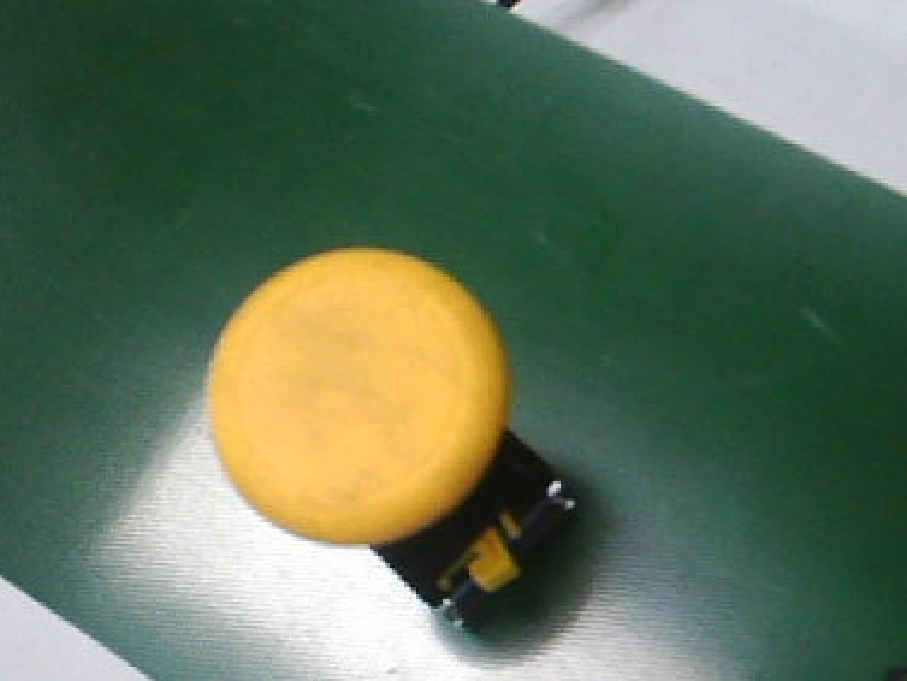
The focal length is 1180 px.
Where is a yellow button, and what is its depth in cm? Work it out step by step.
Location: (357, 398)
Opposite edges: (208, 397), (508, 397)
Size in the image = 508 - 208 = 300 px
Physical size ≈ 3.7 cm
Distance from the camera = focal length · physical size / size in the image = 1180 · 3.7 / 300 = 14.6 cm
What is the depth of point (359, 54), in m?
0.238
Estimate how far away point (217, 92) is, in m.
0.240
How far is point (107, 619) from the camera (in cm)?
21.5
